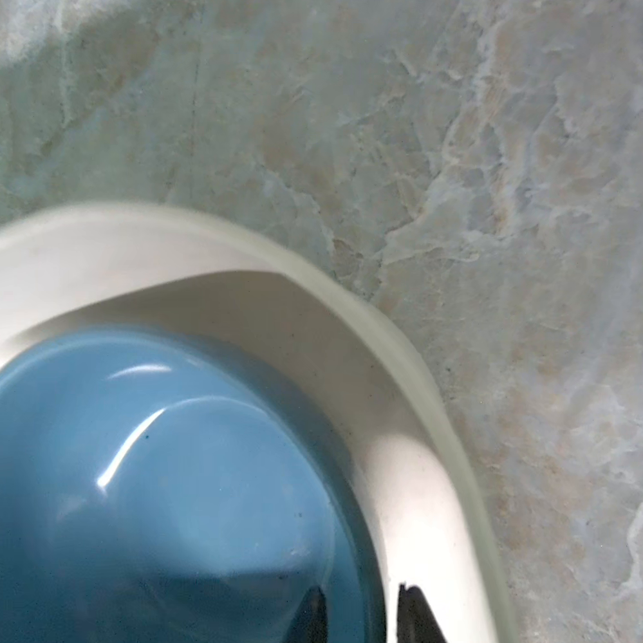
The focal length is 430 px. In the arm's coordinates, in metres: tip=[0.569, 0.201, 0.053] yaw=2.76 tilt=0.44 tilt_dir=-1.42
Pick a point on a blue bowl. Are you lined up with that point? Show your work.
Blue bowl: pixel (147, 503)
Going straight down, the gripper lands at: (384, 528)
Offset right in the picture ≈ -0.068 m
Offset up in the picture ≈ 0.008 m
Picture right, in the arm's axes = (cos(yaw), sin(yaw)) = (cos(2.76), sin(2.76)) = (-0.928, 0.372)
Picture up, in the arm's axes = (-sin(yaw), cos(yaw)) = (-0.372, -0.928)
Move = offset right × picture right + offset up × picture up = -0.068 × (-0.928, 0.372) + 0.008 × (-0.372, -0.928) = (0.060, -0.033) m
Target = tip + move = (0.569, 0.201) + (0.060, -0.033) = (0.629, 0.168) m
Length of the move = √(0.060² + (-0.033)²) = 0.068 m
Lined up (within 0.02 m)? 0.068 ≥ 0.02, so no
